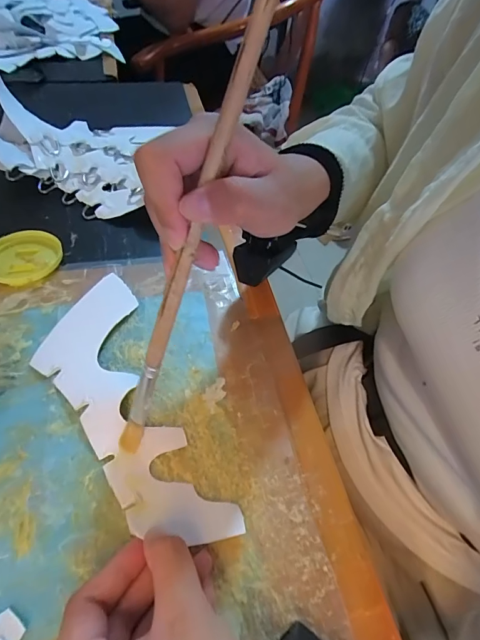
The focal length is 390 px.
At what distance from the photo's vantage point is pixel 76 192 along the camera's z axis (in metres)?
0.400

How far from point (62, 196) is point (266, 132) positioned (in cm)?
91.1

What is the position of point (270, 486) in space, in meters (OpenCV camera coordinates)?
(0.019, 0.106, 0.252)

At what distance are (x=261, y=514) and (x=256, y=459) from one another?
1.29 inches

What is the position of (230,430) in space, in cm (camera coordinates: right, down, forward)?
(-0.8, 7.6, 27.1)

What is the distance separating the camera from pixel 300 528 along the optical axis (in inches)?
9.46

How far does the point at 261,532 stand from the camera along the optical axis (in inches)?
9.24

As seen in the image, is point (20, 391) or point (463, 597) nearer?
point (20, 391)

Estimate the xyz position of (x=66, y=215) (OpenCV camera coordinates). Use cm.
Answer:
(-18.2, -10.9, 38.7)

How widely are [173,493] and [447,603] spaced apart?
0.852ft

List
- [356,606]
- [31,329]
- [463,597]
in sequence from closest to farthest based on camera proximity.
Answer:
[356,606] → [31,329] → [463,597]

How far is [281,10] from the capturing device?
36.38 inches

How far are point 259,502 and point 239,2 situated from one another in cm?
120.0

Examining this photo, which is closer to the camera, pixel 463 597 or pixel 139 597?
pixel 139 597

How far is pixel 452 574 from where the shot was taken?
32.8 cm

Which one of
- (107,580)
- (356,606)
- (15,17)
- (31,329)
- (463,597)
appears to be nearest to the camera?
(107,580)

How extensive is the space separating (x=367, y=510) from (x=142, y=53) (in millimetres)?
1066

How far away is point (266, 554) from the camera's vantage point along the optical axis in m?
0.228

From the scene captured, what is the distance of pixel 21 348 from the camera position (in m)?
0.285

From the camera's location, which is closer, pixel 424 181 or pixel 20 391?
pixel 424 181

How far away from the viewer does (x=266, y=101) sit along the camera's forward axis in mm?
1178

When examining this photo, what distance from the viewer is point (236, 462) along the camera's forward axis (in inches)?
10.14

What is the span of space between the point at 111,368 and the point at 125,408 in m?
0.041
